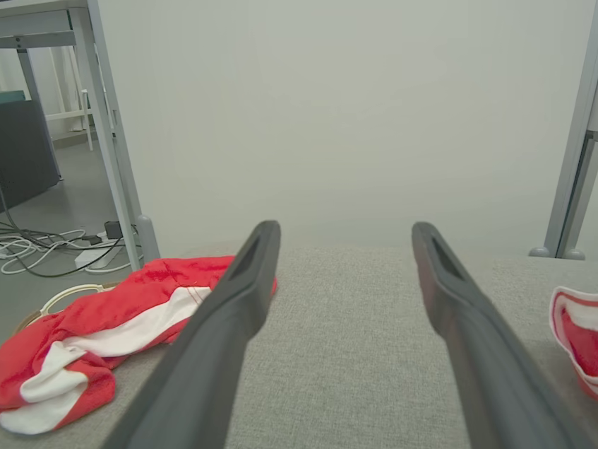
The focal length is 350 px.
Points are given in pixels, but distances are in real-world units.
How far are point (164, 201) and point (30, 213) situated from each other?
45.75 inches

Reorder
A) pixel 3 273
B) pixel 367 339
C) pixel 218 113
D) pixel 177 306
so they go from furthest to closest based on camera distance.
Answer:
pixel 3 273 > pixel 218 113 > pixel 177 306 > pixel 367 339

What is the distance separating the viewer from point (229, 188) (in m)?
0.845

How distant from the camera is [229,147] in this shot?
2.625 feet

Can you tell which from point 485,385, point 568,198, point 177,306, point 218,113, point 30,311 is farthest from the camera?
point 30,311

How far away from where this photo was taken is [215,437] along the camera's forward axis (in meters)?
0.066

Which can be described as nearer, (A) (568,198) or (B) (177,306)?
(B) (177,306)

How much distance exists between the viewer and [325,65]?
2.163 ft

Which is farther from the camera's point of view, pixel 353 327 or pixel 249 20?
pixel 249 20

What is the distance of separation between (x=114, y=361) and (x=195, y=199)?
61.0 cm

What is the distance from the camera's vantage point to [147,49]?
767 millimetres

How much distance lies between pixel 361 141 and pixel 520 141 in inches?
12.17

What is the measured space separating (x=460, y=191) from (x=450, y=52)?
0.269 meters

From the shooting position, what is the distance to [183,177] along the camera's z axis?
0.876 metres

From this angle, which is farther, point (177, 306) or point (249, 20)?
point (249, 20)

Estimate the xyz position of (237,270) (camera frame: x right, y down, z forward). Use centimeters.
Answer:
(-1.4, 1.1, 8.8)

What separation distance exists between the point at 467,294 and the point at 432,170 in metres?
0.655

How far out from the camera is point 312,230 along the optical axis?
0.820 m

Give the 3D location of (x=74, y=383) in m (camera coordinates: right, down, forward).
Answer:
(-0.158, 0.113, 0.272)

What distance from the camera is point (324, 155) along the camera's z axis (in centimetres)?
73.4

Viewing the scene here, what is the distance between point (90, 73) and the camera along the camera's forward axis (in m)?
0.894

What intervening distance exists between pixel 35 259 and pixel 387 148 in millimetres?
1279

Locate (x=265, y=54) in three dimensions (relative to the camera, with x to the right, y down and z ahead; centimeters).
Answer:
(-6.5, -33.7, 68.9)
